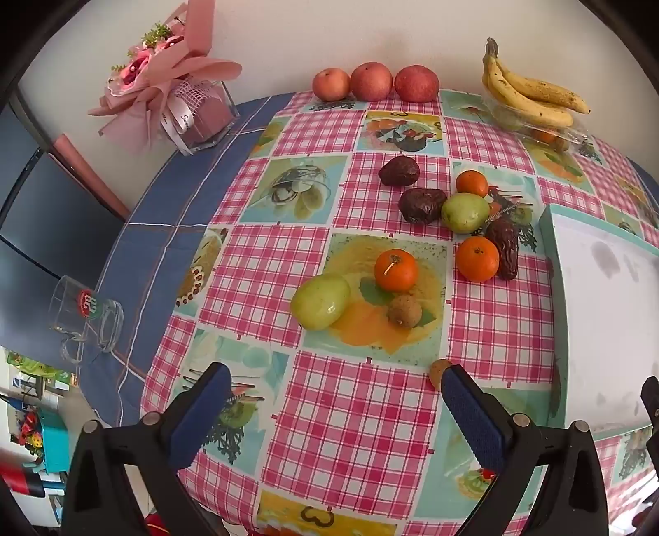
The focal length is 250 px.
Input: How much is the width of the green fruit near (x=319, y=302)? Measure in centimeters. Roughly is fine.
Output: 5
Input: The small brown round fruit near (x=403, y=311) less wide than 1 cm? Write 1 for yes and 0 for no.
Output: 0
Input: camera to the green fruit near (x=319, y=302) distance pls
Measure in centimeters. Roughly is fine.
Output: 18
